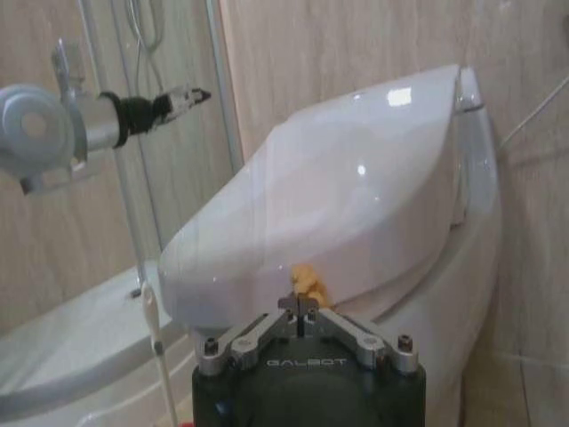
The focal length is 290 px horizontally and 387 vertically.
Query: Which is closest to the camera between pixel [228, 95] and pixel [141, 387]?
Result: pixel [141, 387]
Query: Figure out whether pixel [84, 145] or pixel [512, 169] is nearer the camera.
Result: pixel [84, 145]
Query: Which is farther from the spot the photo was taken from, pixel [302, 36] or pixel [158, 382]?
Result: pixel [302, 36]
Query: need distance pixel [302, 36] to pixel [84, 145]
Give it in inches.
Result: about 28.4 in
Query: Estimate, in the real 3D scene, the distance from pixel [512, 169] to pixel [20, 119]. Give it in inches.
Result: about 36.5 in
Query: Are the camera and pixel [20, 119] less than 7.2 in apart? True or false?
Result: false
